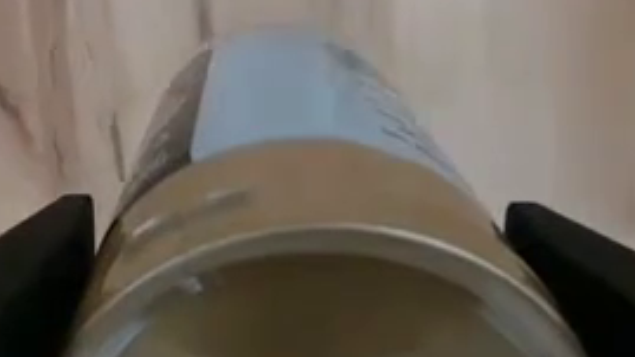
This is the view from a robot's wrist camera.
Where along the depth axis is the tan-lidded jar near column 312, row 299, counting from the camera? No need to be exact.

About 8 centimeters from the camera.

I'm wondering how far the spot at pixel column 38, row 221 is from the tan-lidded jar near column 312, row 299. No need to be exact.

Around 4 centimeters.

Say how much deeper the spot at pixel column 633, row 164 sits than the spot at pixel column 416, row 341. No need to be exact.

The spot at pixel column 633, row 164 sits 21 centimeters further back.

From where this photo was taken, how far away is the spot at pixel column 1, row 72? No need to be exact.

The spot at pixel column 1, row 72 sits about 28 centimeters away.

